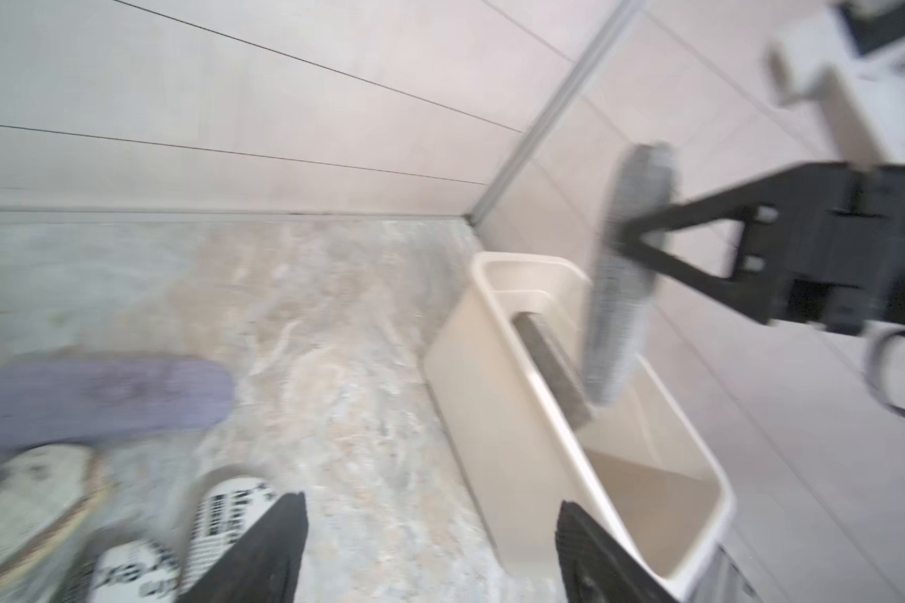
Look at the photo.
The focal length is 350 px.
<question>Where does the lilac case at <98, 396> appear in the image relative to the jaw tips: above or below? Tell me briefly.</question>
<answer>The lilac case at <98, 396> appears above the jaw tips in the image.</answer>
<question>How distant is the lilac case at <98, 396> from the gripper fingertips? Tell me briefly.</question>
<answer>Something like 30.4 cm.</answer>
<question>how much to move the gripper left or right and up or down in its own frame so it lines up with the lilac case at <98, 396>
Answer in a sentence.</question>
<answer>It's 25.3 cm left and 8.8 cm down in the gripper's frame.</answer>
